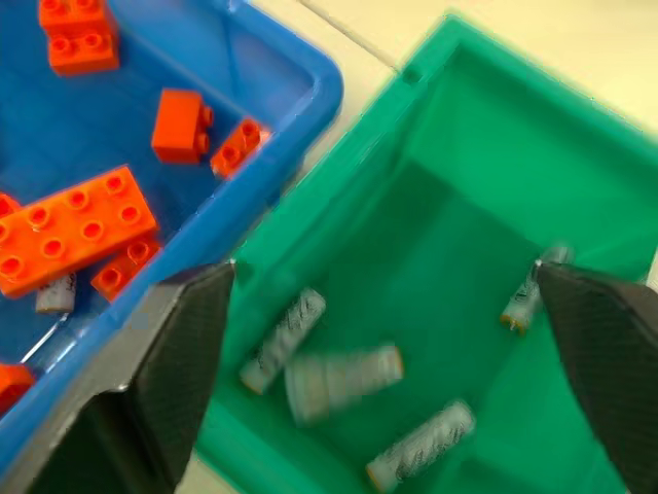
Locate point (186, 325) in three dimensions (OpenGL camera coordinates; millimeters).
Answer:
(-24, -14, -71)

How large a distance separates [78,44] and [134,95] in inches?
1.60

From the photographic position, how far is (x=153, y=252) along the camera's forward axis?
7.33 inches

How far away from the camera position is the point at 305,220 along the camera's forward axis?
0.425 feet

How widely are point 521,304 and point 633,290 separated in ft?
0.441

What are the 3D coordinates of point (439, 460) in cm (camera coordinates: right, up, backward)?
(5.1, -9.5, -17.9)

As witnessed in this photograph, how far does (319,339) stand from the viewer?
191 millimetres

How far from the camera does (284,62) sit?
0.545 ft

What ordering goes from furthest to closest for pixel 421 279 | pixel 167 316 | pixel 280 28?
pixel 421 279 > pixel 280 28 > pixel 167 316

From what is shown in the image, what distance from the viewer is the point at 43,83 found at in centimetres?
22.6

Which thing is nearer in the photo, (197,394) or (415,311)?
(197,394)

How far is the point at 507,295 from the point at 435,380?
0.193 feet

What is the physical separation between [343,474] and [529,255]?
143 mm

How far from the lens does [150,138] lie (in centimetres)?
21.9

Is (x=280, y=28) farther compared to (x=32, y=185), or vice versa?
(x=32, y=185)

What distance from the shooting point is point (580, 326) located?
0.082 m

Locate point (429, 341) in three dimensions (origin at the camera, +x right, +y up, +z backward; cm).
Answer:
(5.1, -4.5, -19.6)

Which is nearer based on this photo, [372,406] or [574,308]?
[574,308]

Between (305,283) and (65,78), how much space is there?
18.2 centimetres

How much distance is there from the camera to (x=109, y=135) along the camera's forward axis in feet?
0.716

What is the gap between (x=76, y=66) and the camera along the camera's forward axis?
0.223 m

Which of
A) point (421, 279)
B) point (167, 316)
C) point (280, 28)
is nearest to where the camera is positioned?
point (167, 316)

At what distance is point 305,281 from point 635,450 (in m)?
0.137
